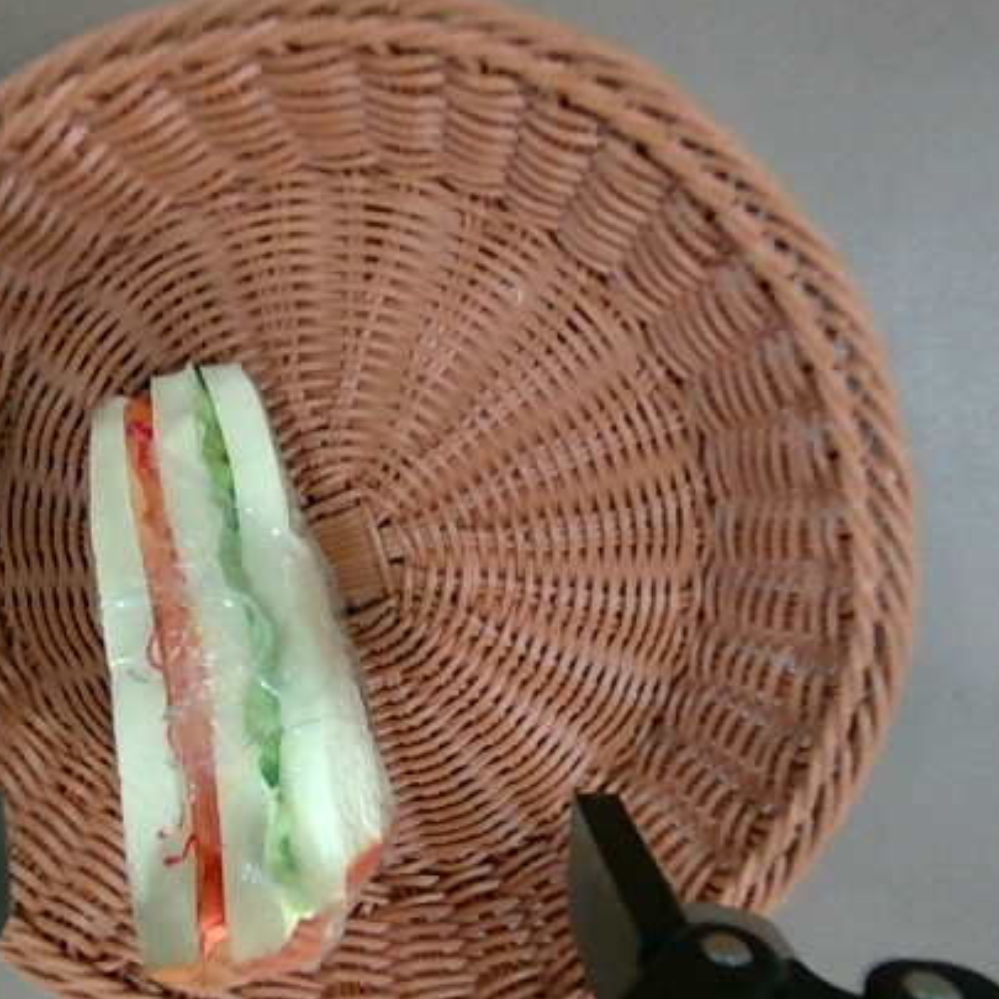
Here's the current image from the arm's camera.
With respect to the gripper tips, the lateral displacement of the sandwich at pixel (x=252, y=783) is 0.012 m left.
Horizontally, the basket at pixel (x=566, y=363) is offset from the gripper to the right.
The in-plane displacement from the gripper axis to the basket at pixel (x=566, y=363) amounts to 0.069 m right and 0.072 m up.
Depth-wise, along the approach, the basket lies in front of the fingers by 0.119 m.
